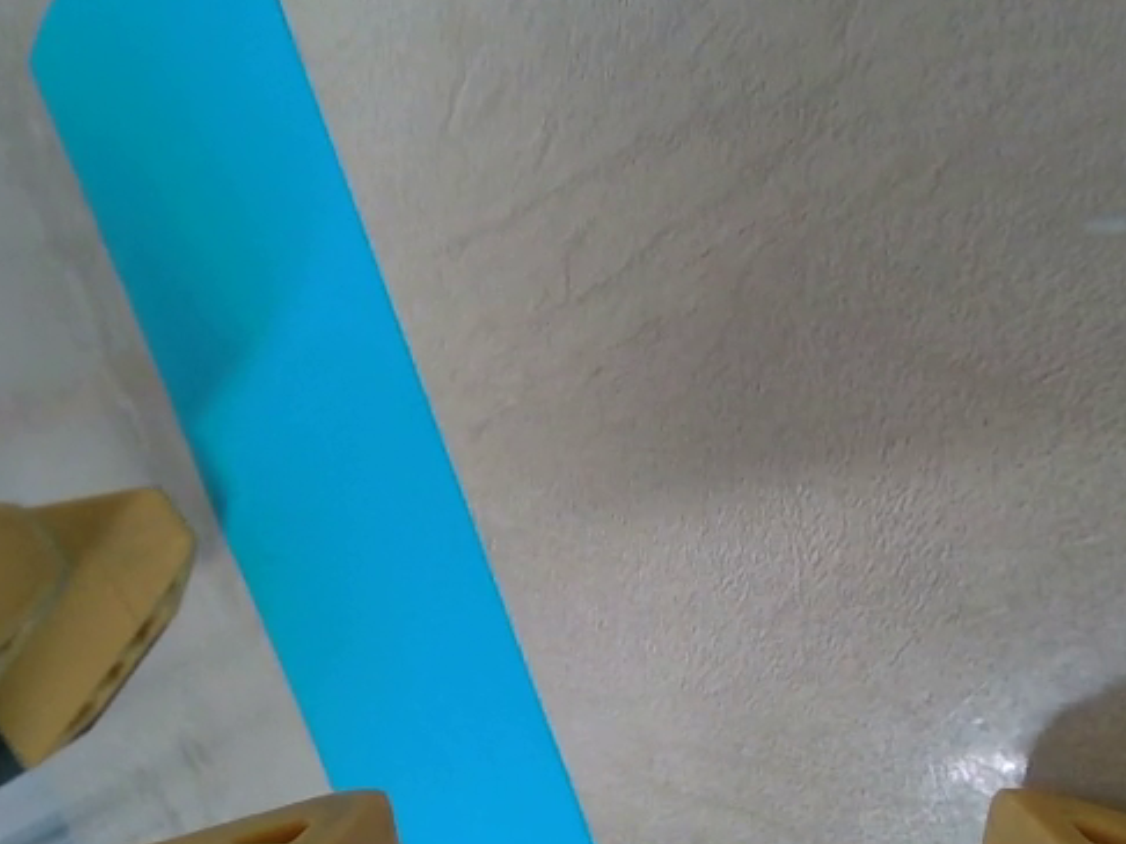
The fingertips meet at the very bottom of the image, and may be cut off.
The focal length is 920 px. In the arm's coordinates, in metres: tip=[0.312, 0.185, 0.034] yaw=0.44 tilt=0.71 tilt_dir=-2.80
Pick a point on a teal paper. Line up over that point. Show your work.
Teal paper: pixel (167, 68)
Spot straight below the gripper: (816, 728)
Offset right in the picture ~ -0.139 m
Offset up in the picture ~ 0.076 m
Picture right, in the arm's axes = (cos(yaw), sin(yaw)) = (cos(0.44), sin(0.44)) = (0.905, 0.426)
Picture up, in the arm's axes = (-sin(yaw), cos(yaw)) = (-0.426, 0.905)
Move = offset right * picture right + offset up * picture up = -0.139 * (0.905, 0.426) + 0.076 * (-0.426, 0.905) = (-0.158, 0.010) m
New position = tip + move = (0.312, 0.185) + (-0.158, 0.010) = (0.154, 0.195) m
Distance to move = sqrt((-0.158)**2 + 0.010**2) = 0.158 m
Already lined up (within 0.02 m)? 0.158 >= 0.02, so no
